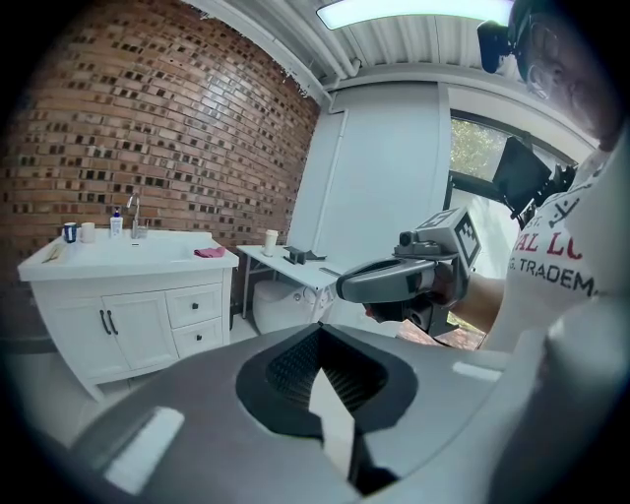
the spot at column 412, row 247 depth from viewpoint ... 0.2 metres.
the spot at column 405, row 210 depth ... 1.3 metres.
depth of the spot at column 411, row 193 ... 1.3 metres.
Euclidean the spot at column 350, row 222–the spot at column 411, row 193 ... 0.7 metres.
